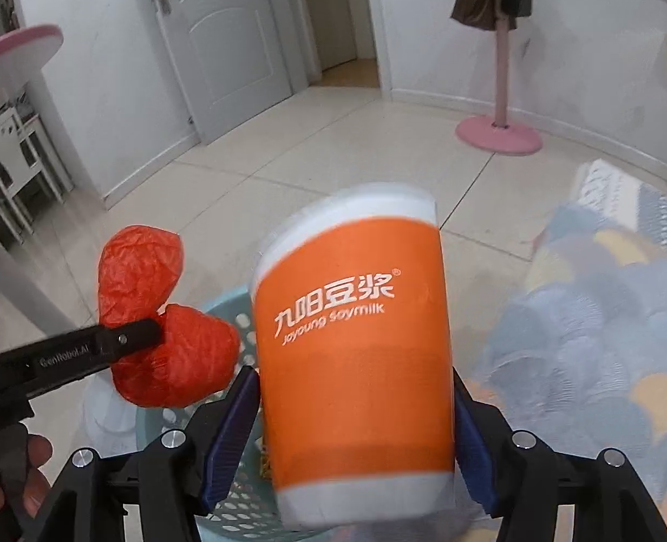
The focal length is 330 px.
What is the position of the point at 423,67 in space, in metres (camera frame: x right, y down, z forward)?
(0.428, -1.022, 1.400)

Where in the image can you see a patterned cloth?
(638, 352)

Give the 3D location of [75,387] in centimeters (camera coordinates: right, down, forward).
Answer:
(-73.5, 30.9, 69.0)

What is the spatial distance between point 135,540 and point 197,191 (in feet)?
4.077

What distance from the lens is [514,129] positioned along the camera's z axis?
1.156m

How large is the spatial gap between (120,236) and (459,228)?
2.644 feet

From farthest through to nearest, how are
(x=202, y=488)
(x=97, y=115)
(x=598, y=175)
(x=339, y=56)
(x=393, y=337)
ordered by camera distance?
(x=339, y=56)
(x=97, y=115)
(x=598, y=175)
(x=393, y=337)
(x=202, y=488)

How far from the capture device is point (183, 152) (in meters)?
1.689

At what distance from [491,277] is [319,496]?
0.727 m

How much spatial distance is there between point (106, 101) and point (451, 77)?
169.1cm

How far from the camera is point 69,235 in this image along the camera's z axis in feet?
4.652

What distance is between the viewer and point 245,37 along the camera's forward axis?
5.190 ft

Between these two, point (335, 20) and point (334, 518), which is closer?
point (334, 518)

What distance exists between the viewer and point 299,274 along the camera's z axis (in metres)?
0.102

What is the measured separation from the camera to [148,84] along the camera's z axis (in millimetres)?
1339

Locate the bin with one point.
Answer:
(221, 515)

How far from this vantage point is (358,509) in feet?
0.230

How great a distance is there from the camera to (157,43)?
1243 millimetres

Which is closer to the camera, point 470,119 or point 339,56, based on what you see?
point 470,119
